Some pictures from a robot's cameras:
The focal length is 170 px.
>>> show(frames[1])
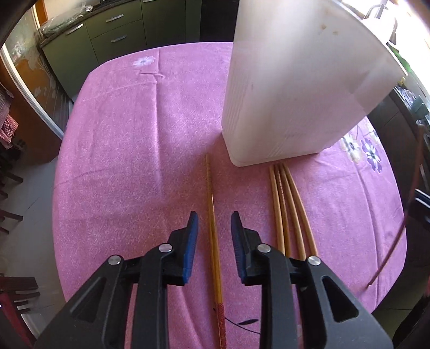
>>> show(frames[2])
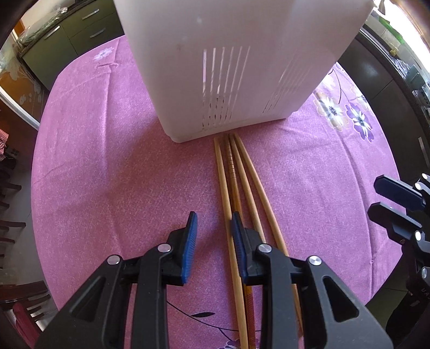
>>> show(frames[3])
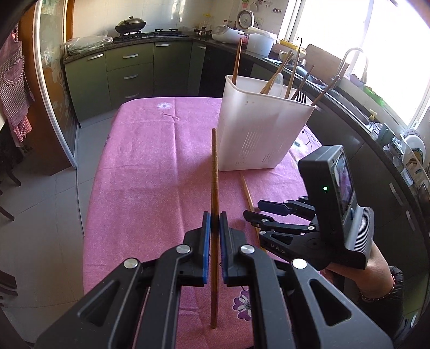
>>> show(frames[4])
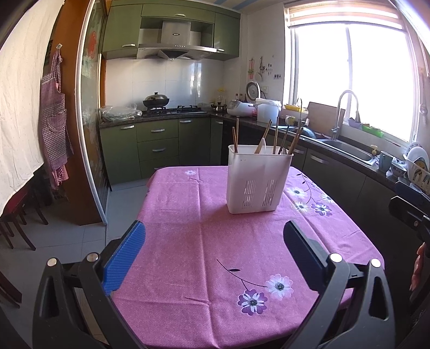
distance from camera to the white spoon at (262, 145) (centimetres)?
38 centimeters

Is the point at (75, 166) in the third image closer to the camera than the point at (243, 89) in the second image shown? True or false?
false

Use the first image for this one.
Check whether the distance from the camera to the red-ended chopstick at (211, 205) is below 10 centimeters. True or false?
false

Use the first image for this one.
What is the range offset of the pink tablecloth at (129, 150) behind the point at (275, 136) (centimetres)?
5 centimeters

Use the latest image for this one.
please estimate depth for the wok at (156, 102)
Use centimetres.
169 centimeters

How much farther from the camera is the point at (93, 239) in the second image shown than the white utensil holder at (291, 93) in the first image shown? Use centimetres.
5 centimeters

